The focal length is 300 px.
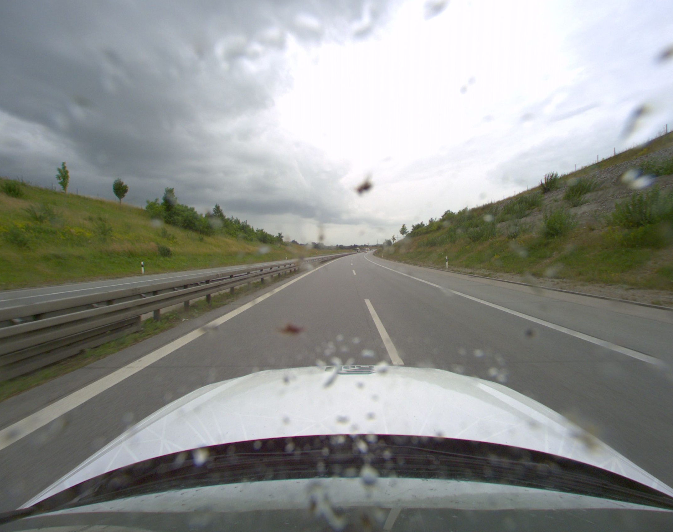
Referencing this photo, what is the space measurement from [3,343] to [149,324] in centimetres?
295

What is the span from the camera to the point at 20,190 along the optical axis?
3448 cm

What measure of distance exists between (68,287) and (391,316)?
18.8m

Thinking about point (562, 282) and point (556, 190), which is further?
point (556, 190)

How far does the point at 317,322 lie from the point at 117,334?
3782 millimetres

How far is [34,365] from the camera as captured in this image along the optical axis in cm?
418

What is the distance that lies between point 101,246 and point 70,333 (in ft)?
99.6

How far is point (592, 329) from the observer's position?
5804mm

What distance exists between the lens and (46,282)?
768 inches

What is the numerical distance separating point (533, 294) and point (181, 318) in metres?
11.3

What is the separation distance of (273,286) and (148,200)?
60465mm

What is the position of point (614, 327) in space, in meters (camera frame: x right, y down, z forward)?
(5.56, 1.21, 5.90)

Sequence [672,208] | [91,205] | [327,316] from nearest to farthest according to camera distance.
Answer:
[327,316]
[672,208]
[91,205]

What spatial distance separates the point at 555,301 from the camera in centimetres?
907

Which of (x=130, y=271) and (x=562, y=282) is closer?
(x=562, y=282)

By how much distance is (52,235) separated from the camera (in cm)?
2697

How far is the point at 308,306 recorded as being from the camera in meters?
8.73

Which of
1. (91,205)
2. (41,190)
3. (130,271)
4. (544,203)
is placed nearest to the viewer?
(130,271)

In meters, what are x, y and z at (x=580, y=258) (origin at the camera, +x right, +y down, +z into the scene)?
(11.80, -0.38, 14.16)

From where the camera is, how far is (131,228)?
1629 inches

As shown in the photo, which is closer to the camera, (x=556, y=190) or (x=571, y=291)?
(x=571, y=291)

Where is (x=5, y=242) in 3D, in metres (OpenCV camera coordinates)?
(-23.16, -1.67, 21.77)

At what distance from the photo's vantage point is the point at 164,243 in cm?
4233
